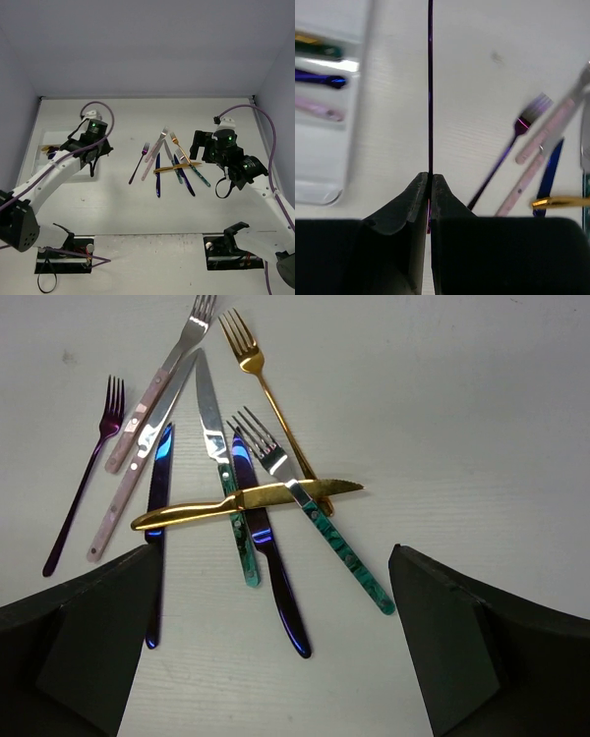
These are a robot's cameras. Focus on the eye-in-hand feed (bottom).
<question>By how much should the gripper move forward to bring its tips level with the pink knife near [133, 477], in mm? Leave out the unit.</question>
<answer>180</answer>
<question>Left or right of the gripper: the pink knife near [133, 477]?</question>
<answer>left</answer>
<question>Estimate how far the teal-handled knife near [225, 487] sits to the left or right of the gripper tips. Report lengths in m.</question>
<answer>left by 0.044</answer>
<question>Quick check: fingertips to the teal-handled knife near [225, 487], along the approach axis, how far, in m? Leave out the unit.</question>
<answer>0.161</answer>
